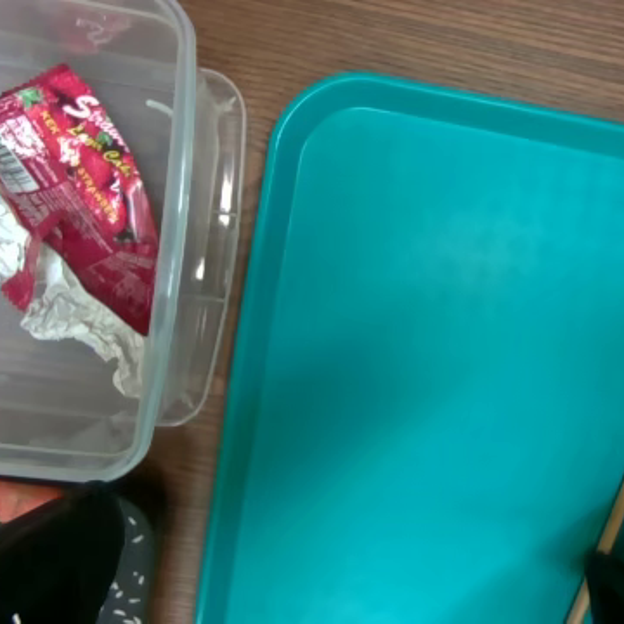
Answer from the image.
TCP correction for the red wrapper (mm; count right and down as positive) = (-167, -30)
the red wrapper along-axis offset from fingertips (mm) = 209
